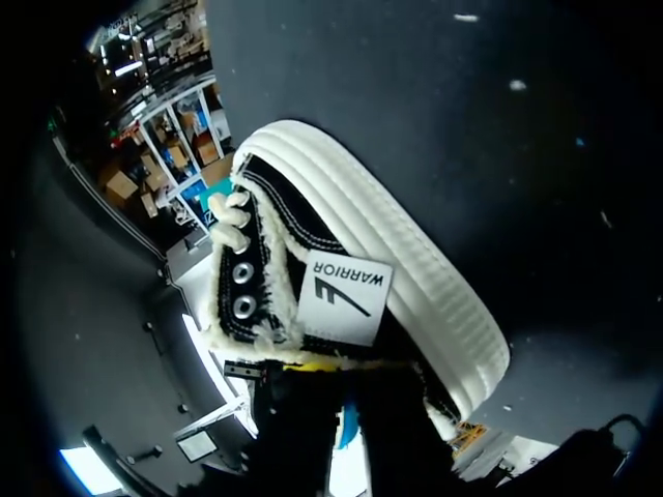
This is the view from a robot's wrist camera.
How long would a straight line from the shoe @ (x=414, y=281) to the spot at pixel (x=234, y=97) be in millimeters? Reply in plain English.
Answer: 333 millimeters or so.
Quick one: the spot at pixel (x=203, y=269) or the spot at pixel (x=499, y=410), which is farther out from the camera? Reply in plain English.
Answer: That's the spot at pixel (x=203, y=269).
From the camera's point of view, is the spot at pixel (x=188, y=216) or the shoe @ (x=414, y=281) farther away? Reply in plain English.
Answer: I think the spot at pixel (x=188, y=216).
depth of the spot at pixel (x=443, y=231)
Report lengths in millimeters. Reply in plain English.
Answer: It's about 83 millimeters away.
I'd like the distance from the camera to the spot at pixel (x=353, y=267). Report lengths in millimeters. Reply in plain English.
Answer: 86 millimeters, roughly.
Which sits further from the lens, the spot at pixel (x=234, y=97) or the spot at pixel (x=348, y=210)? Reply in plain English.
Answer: The spot at pixel (x=234, y=97) is deeper.
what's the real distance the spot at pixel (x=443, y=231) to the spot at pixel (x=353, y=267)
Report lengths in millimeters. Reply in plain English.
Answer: The distance is about 40 millimeters.
